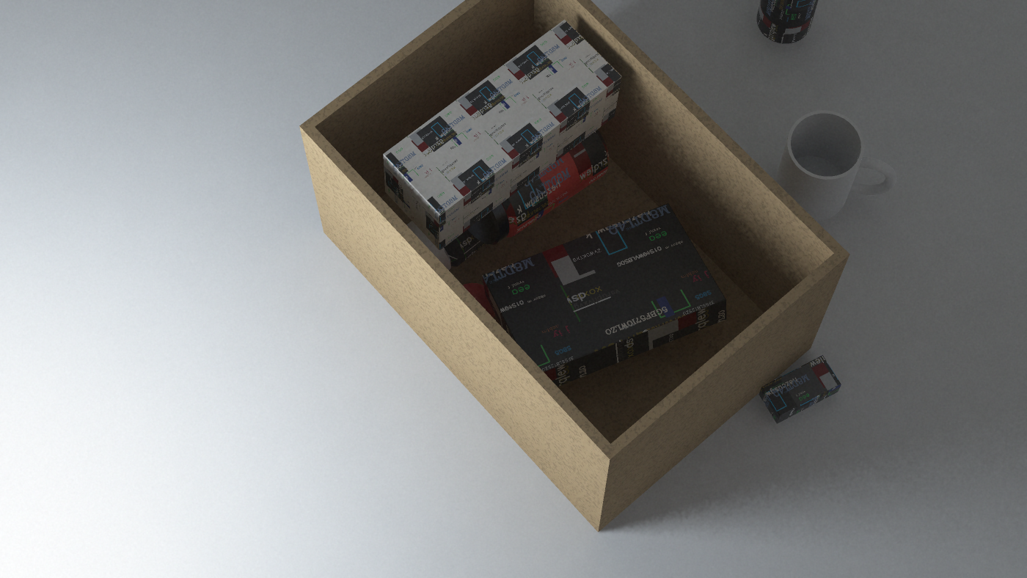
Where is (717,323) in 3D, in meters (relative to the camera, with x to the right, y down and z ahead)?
(0.186, 0.032, 1.755)

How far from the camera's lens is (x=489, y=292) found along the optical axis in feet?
5.550

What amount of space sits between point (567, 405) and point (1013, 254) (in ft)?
1.716

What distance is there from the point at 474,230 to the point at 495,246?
0.298 ft

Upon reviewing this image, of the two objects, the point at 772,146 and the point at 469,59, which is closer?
the point at 469,59

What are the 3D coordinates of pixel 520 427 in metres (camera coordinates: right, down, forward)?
(0.006, 0.119, 1.660)

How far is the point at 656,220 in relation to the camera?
1715 mm

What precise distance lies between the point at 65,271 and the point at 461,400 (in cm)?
38.7

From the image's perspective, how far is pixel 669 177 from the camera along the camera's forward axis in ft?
5.665

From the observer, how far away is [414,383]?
1736 mm

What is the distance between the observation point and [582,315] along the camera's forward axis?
65.46 inches

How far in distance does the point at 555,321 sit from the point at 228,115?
1.324 ft

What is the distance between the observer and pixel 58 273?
5.827 ft

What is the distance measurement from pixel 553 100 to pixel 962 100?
0.459 meters

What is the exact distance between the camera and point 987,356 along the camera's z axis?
174.6 centimetres

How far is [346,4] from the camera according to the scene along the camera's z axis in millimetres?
1881

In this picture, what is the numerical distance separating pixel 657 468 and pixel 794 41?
0.465 m

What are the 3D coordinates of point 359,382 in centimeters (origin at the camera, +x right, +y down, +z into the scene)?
(-13.9, 8.4, 173.7)

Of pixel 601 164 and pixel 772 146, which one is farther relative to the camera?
pixel 772 146

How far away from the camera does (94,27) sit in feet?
6.142
